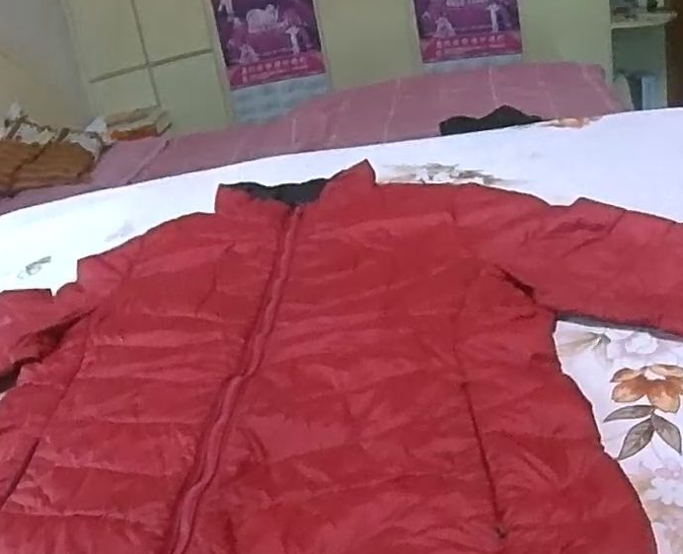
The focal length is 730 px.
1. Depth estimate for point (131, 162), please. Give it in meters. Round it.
Looks like 2.22 meters.
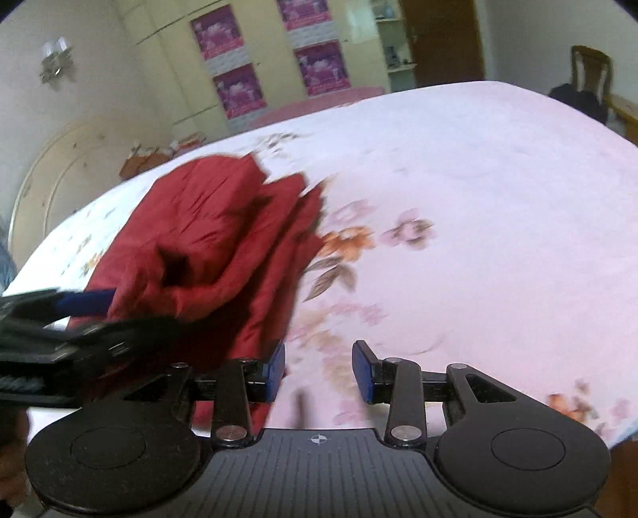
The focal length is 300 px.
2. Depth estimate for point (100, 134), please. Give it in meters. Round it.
Looks like 1.42 meters.
